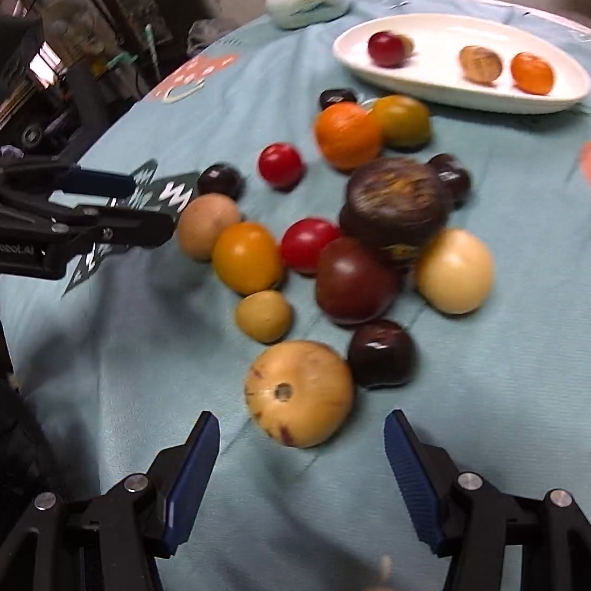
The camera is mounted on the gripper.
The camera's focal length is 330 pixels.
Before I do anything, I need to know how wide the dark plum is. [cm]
3 centimetres.
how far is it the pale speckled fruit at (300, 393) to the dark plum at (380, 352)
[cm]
4 centimetres.
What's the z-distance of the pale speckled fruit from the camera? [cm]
13 centimetres.
